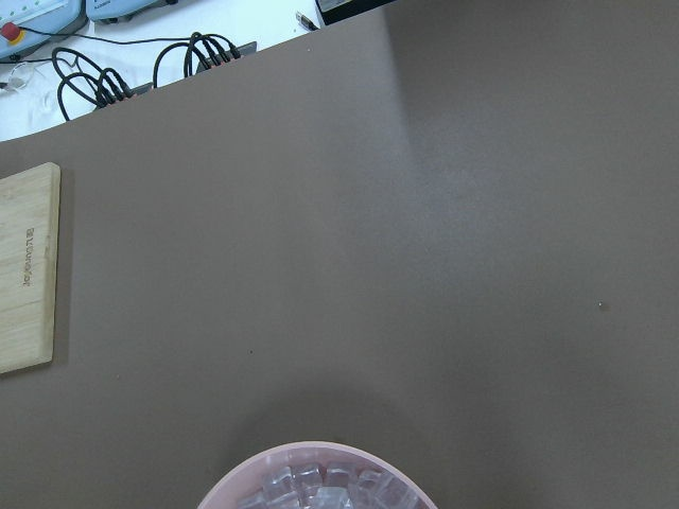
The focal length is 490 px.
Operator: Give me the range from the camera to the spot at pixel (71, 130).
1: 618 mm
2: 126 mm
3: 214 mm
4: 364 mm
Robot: 1
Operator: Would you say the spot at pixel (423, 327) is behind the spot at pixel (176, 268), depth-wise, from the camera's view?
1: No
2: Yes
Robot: 1
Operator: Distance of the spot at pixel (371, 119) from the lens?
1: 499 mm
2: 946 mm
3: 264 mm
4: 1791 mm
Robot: 1
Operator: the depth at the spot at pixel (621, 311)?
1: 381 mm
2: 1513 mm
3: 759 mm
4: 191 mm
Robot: 1
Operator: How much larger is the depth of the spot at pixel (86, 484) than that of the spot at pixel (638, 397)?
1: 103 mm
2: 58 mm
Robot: 1
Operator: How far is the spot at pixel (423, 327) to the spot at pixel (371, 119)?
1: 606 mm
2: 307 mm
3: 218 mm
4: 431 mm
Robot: 3
